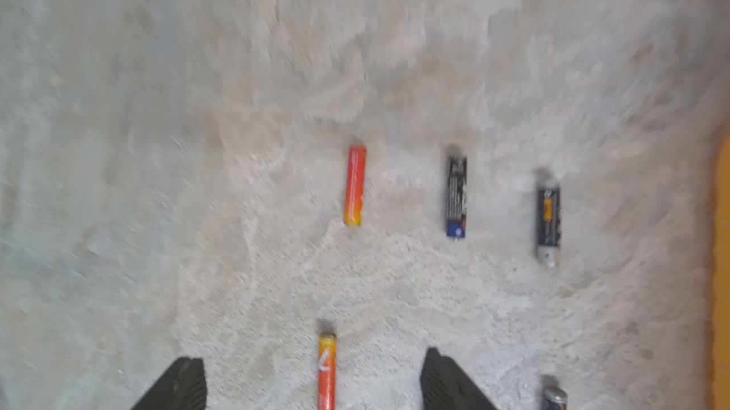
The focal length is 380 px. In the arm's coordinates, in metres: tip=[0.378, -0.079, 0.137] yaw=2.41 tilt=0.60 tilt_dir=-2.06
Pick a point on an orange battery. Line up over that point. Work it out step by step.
Orange battery: pixel (355, 172)
Spot straight below the gripper: (354, 270)
Error right in the image ≈ 0.002 m
Error up in the image ≈ 0.052 m
Image right, in the arm's axes = (cos(yaw), sin(yaw)) = (cos(2.41), sin(2.41)) = (-0.744, 0.668)
Image up, in the arm's axes = (-sin(yaw), cos(yaw)) = (-0.668, -0.744)
Move = error right × image right + error up × image up = 0.002 × (-0.744, 0.668) + 0.052 × (-0.668, -0.744) = (-0.036, -0.037) m
New position = tip + move = (0.378, -0.079) + (-0.036, -0.037) = (0.342, -0.116) m
Distance to move = √((-0.036)² + (-0.037)²) = 0.052 m
Already lined up (within 0.02 m)? 0.052 ≥ 0.02, so no
